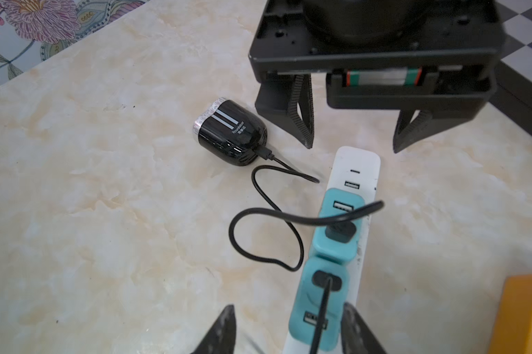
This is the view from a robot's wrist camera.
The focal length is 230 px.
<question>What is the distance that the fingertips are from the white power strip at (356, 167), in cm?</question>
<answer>15.5 cm</answer>
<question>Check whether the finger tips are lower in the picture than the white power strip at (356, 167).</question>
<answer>yes</answer>
